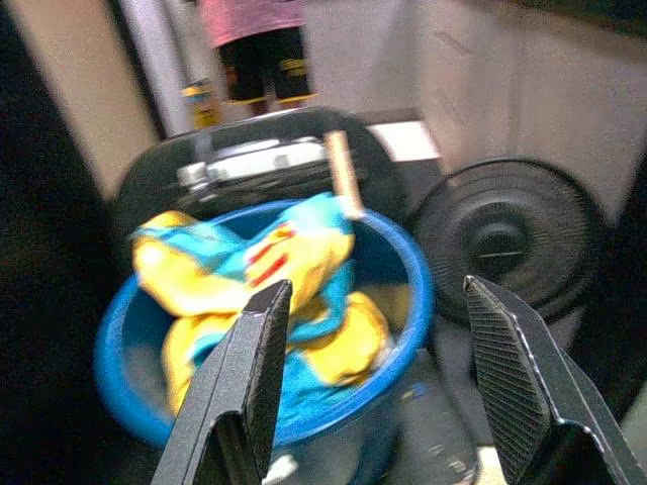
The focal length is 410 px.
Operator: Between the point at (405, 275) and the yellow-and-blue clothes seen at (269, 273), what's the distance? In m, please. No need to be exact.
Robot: 0.14
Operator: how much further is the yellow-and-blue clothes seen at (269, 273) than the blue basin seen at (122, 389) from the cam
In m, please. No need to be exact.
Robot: 0.09
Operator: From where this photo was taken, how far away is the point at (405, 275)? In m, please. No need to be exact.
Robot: 0.41
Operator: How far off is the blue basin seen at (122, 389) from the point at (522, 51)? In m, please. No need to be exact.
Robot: 1.01
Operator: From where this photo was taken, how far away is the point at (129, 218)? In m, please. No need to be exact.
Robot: 0.55
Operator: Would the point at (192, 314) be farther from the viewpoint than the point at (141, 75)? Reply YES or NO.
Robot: NO
